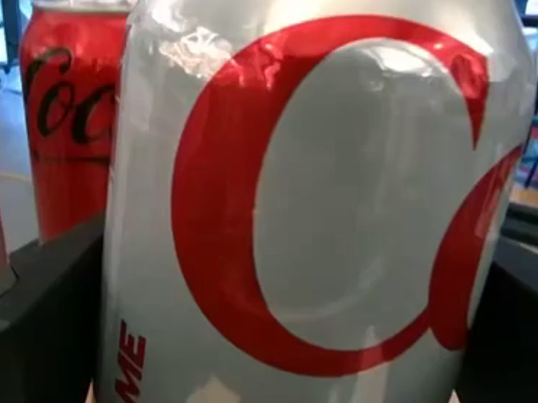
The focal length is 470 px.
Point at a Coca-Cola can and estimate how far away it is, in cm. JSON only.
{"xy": [327, 93], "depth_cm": 5.7}
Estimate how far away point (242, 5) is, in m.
0.062
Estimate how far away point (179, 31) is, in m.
0.065
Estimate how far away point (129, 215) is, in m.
0.071
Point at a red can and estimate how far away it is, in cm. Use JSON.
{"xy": [74, 35], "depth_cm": 15.2}
